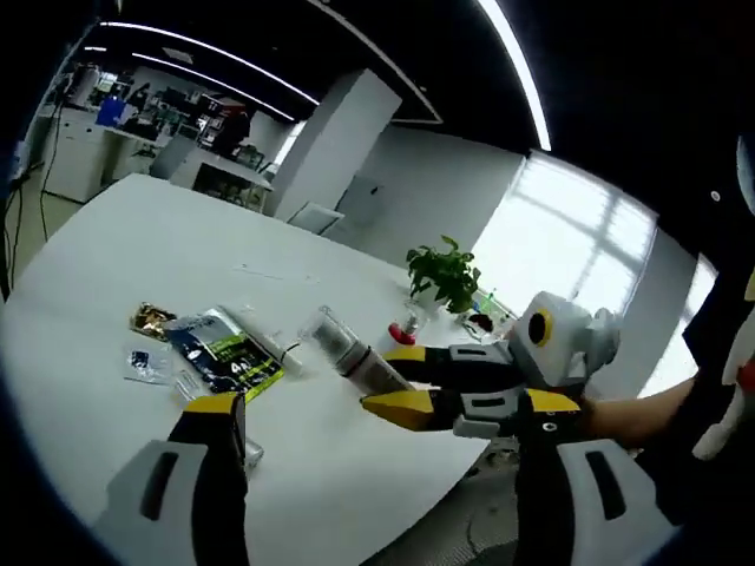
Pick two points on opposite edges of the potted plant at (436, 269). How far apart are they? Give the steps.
Physical size ≈ 36.6 cm
Edges: (407, 258), (477, 285)
Size in pixels = √((477 - 407)² + (285 - 258)²) = 75 px
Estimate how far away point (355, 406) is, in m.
0.350
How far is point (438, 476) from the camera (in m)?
0.279
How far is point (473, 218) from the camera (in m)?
2.661
